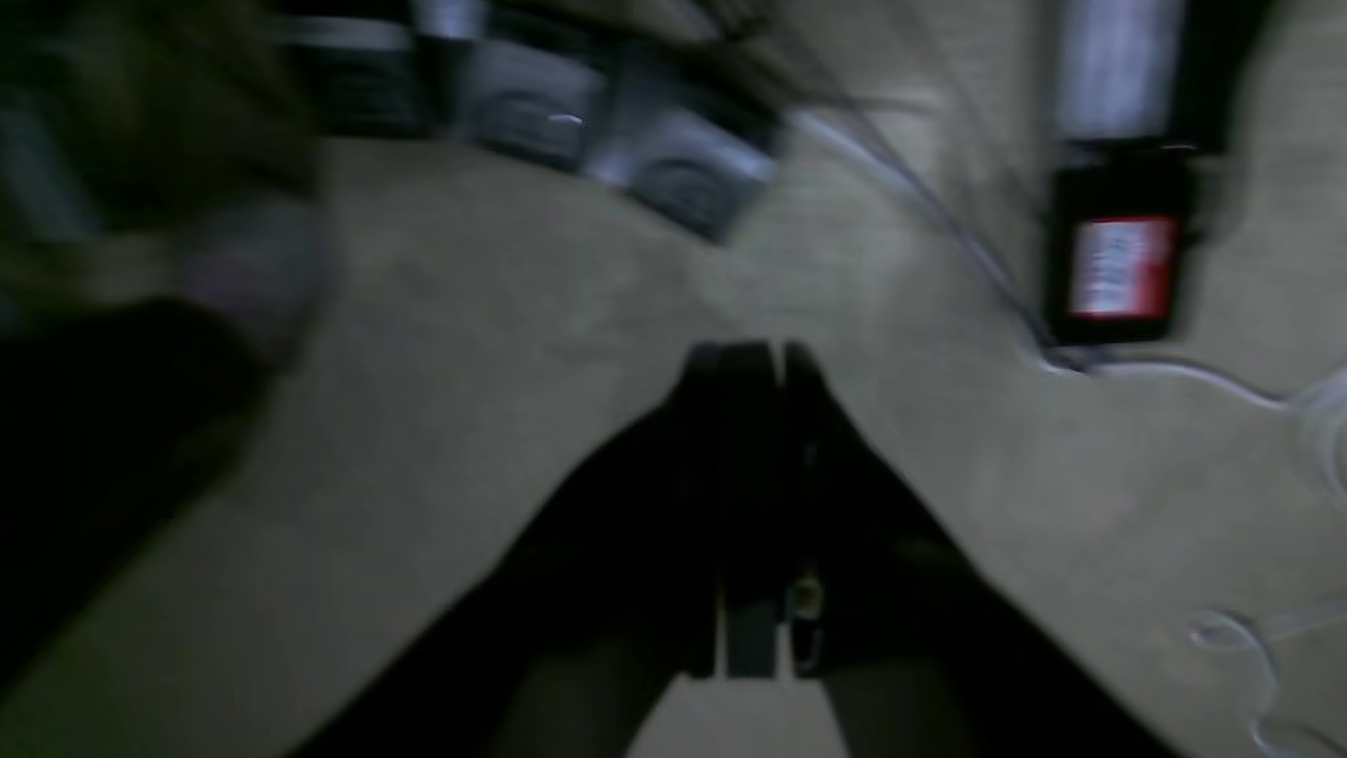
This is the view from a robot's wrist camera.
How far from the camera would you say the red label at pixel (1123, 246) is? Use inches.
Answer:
The camera is 21.2 in from the red label at pixel (1123, 246).
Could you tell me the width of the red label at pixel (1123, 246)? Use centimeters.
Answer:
My estimate is 6.4 cm.
